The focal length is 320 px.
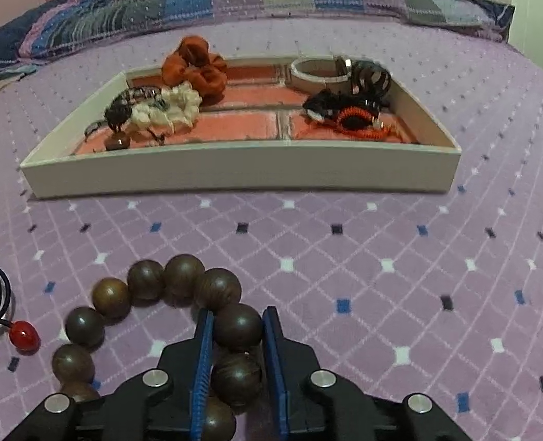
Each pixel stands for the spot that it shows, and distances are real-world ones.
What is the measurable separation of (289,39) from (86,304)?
2.021ft

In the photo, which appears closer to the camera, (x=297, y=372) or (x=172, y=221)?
(x=297, y=372)

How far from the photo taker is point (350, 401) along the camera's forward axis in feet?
0.211

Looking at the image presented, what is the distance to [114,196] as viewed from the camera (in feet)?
0.689

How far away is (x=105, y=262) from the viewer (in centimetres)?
16.3

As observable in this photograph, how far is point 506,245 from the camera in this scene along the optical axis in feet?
0.536

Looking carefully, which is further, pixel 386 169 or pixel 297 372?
pixel 386 169

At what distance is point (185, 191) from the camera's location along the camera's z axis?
0.209 m

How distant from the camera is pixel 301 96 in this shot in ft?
1.098

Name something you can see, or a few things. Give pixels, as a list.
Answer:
- brown wooden bead bracelet (151, 280)

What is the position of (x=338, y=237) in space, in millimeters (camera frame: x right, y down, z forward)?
(37, 9, 173)

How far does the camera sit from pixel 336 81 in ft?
1.039

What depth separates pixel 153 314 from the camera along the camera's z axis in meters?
0.136

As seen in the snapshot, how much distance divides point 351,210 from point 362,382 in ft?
0.343

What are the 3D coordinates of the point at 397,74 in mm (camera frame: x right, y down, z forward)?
(185, -208, 403)

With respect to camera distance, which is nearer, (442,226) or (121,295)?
(121,295)

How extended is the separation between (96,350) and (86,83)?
22.23 inches

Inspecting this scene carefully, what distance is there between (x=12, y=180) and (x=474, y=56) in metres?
0.898
